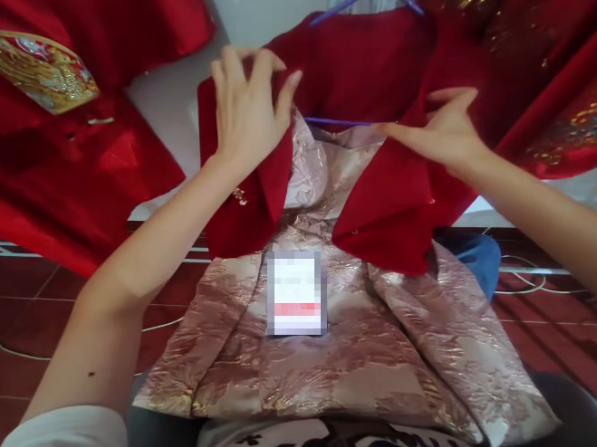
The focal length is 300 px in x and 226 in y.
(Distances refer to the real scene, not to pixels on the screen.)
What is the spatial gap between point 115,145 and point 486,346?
883mm

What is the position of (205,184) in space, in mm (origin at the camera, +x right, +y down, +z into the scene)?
(-89, -48, 281)

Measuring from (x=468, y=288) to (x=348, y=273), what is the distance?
0.181 m

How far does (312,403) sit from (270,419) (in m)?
0.050

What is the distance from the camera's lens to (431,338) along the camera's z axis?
0.342 metres

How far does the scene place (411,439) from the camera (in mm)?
212

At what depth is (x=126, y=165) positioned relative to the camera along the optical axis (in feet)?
2.455

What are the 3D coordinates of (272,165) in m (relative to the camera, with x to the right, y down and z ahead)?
(-0.032, -0.091, 0.366)

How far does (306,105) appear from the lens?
0.415 meters

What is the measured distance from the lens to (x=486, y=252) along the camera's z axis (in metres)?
0.557

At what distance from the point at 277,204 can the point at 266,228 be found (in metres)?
0.052

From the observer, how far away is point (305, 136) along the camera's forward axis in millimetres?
374

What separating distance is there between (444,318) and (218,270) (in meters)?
0.334

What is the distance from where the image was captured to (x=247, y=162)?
297mm

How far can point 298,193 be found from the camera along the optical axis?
0.409m

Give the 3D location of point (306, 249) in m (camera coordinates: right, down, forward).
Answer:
(0.012, 0.056, 0.471)

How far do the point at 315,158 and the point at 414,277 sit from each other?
27.7 centimetres

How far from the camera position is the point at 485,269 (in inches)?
20.89

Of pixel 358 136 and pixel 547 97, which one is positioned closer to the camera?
pixel 547 97
